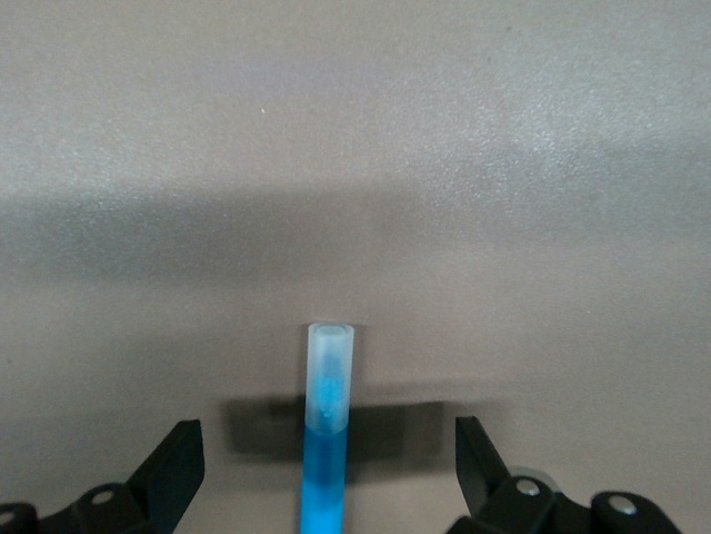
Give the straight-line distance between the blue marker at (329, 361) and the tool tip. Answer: 3.6 cm
